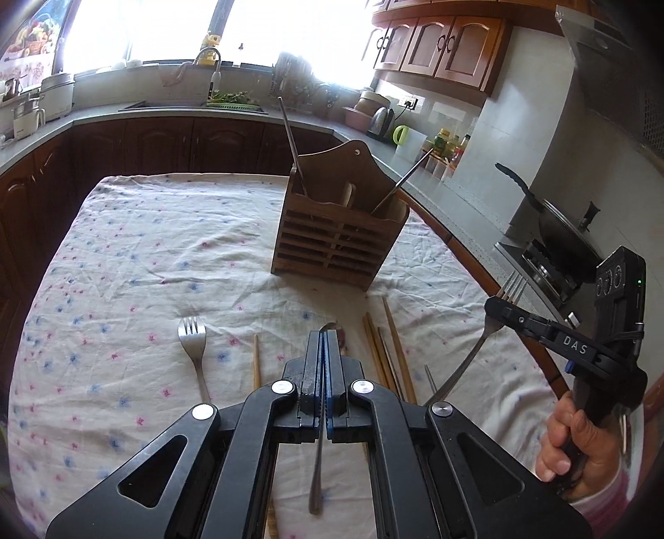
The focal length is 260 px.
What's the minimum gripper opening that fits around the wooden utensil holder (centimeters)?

approximately 14.5 centimeters

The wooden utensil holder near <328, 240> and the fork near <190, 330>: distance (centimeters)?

approximately 18.7 centimeters

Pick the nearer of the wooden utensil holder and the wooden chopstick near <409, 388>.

the wooden chopstick

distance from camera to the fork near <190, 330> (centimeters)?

approximately 22.6 centimeters

